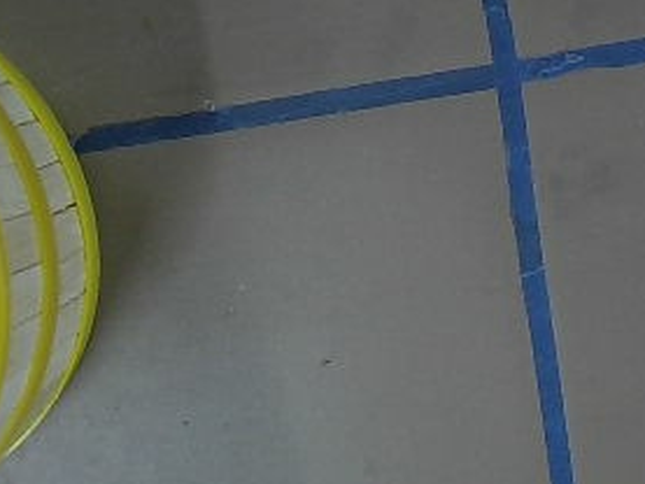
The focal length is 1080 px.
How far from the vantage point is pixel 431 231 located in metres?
0.452

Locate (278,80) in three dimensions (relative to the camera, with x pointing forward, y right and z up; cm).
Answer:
(44.7, -1.8, 6.7)

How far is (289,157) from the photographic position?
453 mm

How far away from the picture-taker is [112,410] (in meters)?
0.481

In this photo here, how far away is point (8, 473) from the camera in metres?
0.491

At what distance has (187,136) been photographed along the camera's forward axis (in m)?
0.455

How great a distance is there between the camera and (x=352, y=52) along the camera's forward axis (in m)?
0.442

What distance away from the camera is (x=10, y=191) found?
0.377 meters

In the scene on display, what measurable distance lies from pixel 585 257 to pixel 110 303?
204mm

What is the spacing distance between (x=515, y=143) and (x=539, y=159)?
12 mm

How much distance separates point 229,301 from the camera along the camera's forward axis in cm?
46.7

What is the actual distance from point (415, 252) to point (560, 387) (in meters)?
0.086

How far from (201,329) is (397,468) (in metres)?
0.105

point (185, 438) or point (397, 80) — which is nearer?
point (397, 80)

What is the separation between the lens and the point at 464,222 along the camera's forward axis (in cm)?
45.0

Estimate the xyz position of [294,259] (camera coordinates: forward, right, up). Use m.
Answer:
(0.461, -0.012, -0.007)

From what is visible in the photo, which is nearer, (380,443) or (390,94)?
(390,94)

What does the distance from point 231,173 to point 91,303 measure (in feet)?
0.262

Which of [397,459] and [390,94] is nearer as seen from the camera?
[390,94]

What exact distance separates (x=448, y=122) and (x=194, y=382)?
6.20 inches

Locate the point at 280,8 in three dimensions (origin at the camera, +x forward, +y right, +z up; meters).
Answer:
(0.442, -0.017, 0.095)
